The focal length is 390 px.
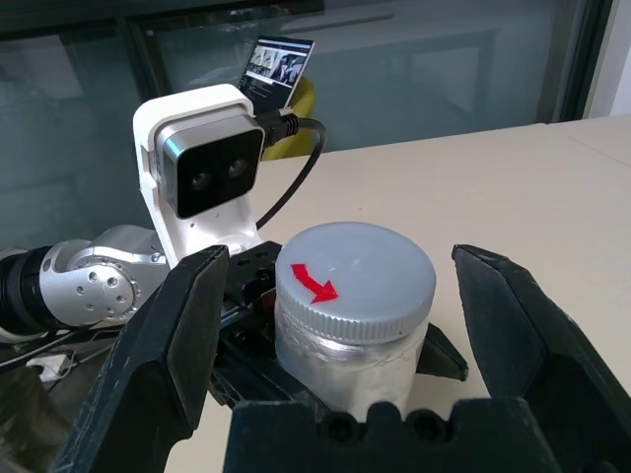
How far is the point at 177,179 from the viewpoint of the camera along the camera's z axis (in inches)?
6.02

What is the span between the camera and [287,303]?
123 millimetres

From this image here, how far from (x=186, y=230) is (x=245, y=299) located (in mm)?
45

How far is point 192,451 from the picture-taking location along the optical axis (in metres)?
0.26

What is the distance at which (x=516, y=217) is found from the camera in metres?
0.44

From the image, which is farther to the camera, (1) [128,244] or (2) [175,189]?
(1) [128,244]

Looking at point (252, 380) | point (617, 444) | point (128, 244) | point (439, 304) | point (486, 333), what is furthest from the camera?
point (439, 304)

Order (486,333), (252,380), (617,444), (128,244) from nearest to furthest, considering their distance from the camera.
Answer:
1. (617,444)
2. (486,333)
3. (252,380)
4. (128,244)

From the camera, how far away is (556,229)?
0.41 meters

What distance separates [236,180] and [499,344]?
12.3cm

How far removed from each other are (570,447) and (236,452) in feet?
0.20

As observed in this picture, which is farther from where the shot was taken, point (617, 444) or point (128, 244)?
point (128, 244)

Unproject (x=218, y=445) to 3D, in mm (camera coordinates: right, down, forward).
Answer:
(-61, 141, 259)

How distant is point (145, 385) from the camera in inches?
2.99

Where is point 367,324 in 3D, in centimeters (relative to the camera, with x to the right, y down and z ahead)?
(1.7, 2.5, 11.1)

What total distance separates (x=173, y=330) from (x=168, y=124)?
0.324 feet

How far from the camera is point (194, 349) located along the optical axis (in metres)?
0.09

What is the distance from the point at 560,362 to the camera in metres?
0.07

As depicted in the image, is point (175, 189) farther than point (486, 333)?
Yes

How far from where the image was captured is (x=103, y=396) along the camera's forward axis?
0.07 metres

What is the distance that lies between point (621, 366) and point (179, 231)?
299 millimetres

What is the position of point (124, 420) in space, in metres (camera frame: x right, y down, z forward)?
(-0.033, 0.033, 0.069)
